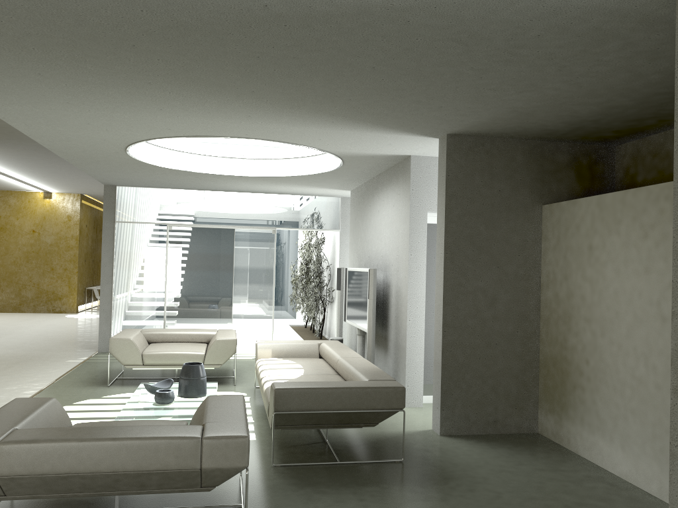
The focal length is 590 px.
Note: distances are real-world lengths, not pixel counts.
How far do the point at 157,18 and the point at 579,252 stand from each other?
3.66m

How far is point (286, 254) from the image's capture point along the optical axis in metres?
16.2

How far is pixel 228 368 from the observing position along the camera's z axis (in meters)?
8.27

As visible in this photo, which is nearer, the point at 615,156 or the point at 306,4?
the point at 306,4

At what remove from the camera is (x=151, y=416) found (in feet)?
15.9

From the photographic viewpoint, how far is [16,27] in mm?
3107

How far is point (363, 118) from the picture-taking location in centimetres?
482

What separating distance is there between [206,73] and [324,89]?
2.62 feet

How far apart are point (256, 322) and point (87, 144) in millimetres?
4510

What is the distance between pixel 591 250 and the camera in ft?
15.4

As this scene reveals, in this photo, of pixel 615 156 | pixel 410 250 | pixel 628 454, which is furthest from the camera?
pixel 410 250

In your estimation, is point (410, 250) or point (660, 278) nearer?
point (660, 278)

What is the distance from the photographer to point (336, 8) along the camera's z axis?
2.77 meters

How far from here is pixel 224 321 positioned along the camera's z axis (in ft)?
32.1

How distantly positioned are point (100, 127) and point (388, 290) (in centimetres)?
360

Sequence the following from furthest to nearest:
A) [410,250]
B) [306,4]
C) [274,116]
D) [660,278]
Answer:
[410,250] → [274,116] → [660,278] → [306,4]

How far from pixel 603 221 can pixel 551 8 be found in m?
2.30

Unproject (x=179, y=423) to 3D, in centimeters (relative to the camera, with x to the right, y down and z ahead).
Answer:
(-105, 112, 386)

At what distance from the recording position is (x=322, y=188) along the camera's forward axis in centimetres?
925

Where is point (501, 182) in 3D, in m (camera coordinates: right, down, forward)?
(1.49, -0.65, 5.37)

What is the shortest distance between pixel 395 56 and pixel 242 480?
2.93 m

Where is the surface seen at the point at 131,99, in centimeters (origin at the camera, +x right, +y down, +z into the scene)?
(-157, -117, 444)

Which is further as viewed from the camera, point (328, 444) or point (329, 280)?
point (329, 280)
